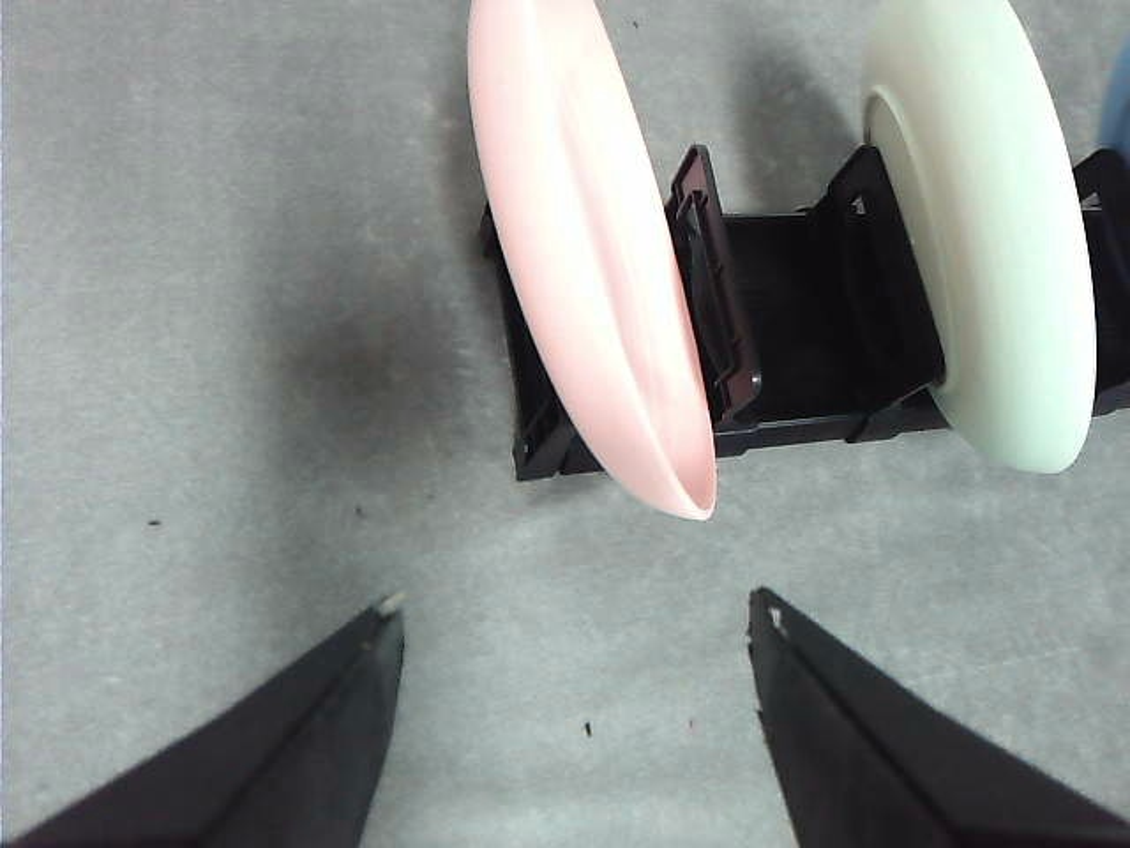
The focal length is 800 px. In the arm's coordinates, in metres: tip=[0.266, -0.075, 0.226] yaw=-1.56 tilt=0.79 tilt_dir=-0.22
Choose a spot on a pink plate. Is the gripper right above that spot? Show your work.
Pink plate: at (532, 151)
Spot straight below the gripper: (463, 712)
Offset right in the picture: about -0.008 m (as if seen from straight overhead; perspective puts the point's pixel right of the landing spot)
Offset up in the picture: about 0.101 m
Picture right, in the arm's axes = (cos(yaw), sin(yaw)) = (cos(-1.56), sin(-1.56)) = (0.011, -1.000)
Picture up, in the arm's axes = (-sin(yaw), cos(yaw)) = (1.000, 0.011)
Move = offset right * picture right + offset up * picture up = -0.008 * (0.011, -1.000) + 0.101 * (1.000, 0.011) = (0.101, 0.009) m
Goal = tip + move = (0.266, -0.075) + (0.101, 0.009) = (0.367, -0.066) m
Length of the move = sqrt(0.101^2 + 0.009^2) = 0.101 m
Lined up (within 0.02 m)? 0.101 >= 0.02, so no
